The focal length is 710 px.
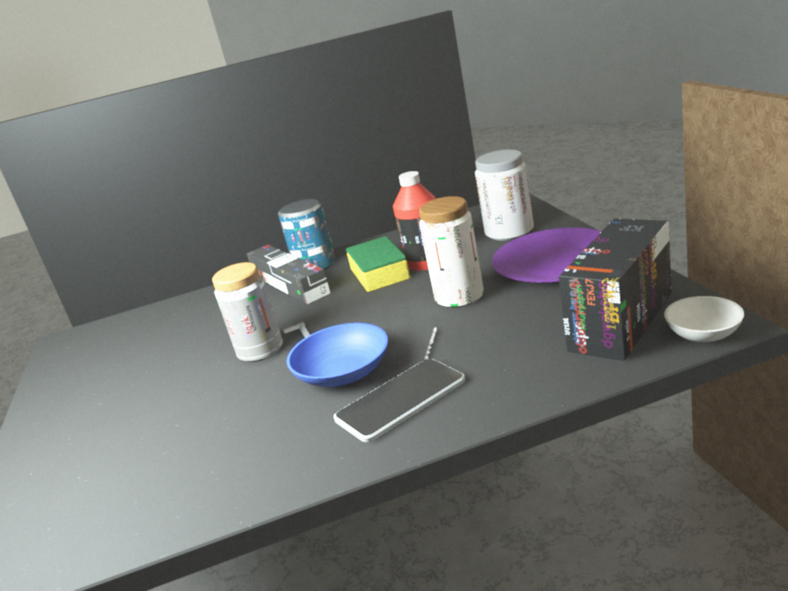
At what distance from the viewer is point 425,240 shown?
96.0 centimetres

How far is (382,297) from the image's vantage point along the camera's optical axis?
3.508ft

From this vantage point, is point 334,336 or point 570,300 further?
point 334,336

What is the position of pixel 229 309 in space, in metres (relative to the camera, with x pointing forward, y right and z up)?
(0.931, -0.215, -0.018)

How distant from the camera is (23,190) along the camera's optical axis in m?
1.365

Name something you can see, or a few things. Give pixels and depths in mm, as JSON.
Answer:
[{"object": "can", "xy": [307, 232], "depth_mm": 1174}, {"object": "jar", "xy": [504, 194], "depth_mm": 1125}]

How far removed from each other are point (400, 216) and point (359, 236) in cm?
50.1

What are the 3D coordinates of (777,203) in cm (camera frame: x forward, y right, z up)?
(123.7, 66.5, 15.9)

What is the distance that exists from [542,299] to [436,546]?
0.916m

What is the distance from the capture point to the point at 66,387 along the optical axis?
1.020 meters

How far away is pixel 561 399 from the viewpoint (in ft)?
2.480

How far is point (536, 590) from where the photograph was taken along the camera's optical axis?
149.7cm

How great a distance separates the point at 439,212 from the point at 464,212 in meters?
0.034

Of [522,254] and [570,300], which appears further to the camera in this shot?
[522,254]

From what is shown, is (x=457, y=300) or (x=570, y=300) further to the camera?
(x=457, y=300)

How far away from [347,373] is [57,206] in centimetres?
86.7

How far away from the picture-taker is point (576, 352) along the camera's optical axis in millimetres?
826

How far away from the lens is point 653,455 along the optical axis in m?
1.781
